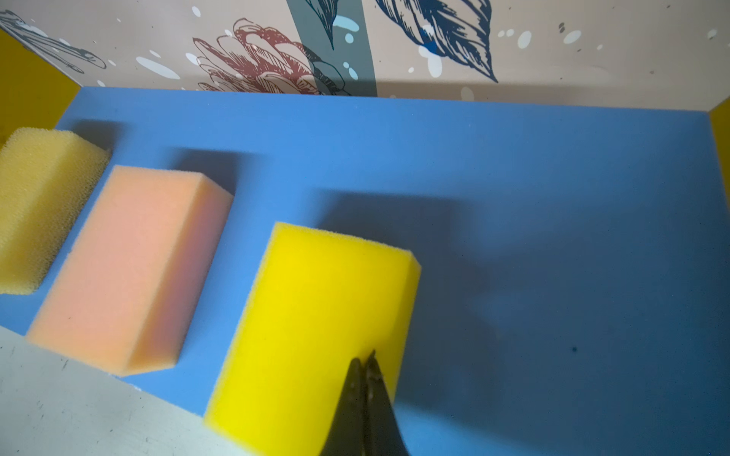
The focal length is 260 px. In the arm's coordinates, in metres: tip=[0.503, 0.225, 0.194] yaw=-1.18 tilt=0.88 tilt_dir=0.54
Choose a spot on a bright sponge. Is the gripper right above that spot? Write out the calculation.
Bright sponge: pixel (316, 315)
Spot straight below the gripper: (373, 362)
Gap right in the image ≈ -0.019 m
Gap up in the image ≈ 0.019 m
Image right, in the arm's axes = (cos(yaw), sin(yaw)) = (cos(-1.18), sin(-1.18)) = (0.381, -0.925)
Image up, in the arm's axes = (-sin(yaw), cos(yaw)) = (0.925, 0.381)
Move = gap right × image right + gap up × image up = -0.019 × (0.381, -0.925) + 0.019 × (0.925, 0.381) = (0.010, 0.025) m
Goal = tip + move = (0.503, 0.225) + (0.010, 0.025) = (0.513, 0.250) m
Distance to move = √(0.010² + 0.025²) = 0.027 m
Lined up (within 0.02 m)? 0.027 ≥ 0.02, so no
